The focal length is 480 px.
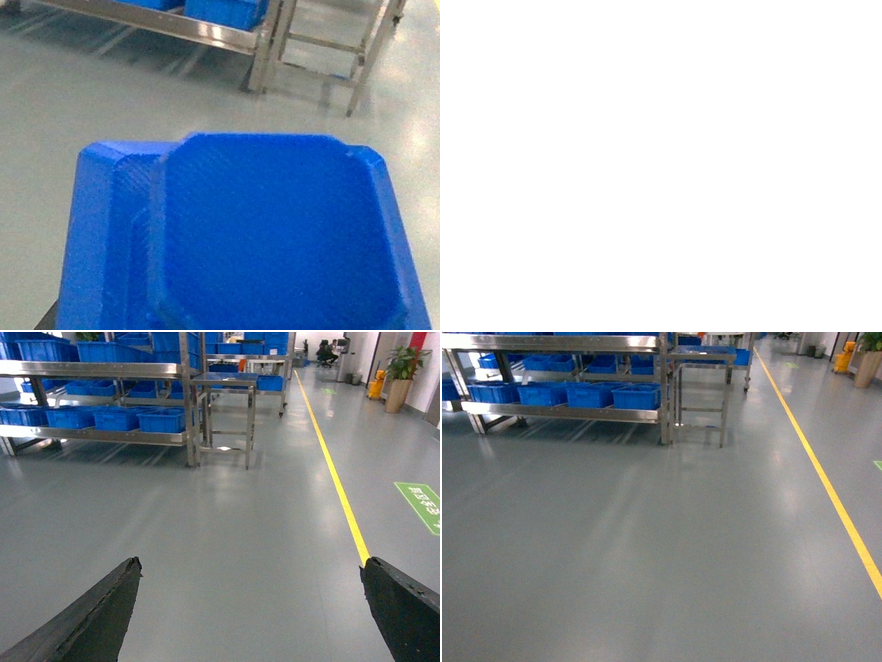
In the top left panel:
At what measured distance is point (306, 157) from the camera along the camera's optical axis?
0.067 meters

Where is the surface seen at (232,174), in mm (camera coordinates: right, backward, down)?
(2, -64, 1)

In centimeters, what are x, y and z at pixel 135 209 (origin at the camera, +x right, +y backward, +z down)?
(-1.2, -6.6, 0.6)

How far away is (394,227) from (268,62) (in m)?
2.613

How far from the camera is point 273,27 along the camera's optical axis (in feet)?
8.093

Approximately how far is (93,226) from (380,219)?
0.126 feet

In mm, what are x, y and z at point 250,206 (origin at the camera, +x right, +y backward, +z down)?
(4, -64, 6)

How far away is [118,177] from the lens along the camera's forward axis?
67 millimetres

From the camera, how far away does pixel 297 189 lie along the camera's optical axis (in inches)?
2.60

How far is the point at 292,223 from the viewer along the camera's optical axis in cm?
6.4

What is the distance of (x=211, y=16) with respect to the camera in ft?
7.840

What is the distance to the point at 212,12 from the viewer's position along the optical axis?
2.382 m

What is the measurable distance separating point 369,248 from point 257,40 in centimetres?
245.7

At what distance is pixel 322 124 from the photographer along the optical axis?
2.503 meters

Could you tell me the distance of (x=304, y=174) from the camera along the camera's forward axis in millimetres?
67

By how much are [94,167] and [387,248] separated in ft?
0.137
